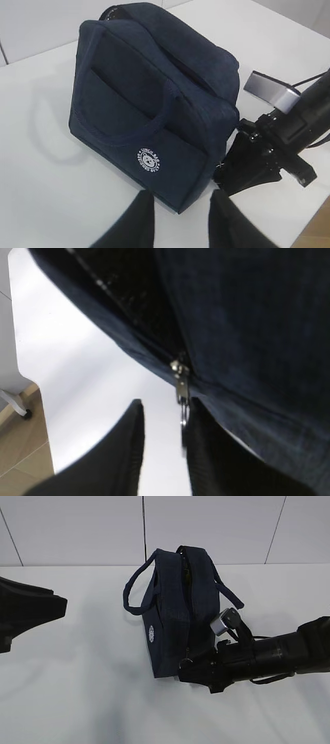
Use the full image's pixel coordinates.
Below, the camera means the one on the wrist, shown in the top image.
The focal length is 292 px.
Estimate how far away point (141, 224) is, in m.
0.089
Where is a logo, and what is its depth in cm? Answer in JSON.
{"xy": [149, 161], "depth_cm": 37.7}
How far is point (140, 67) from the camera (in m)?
0.317
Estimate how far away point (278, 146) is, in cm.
34.1
